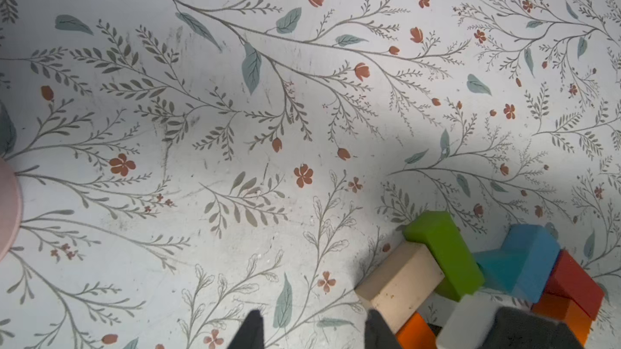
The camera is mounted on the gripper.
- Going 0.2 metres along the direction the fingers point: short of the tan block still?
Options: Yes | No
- No
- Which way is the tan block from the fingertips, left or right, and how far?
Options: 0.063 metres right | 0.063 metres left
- 0.063 metres right
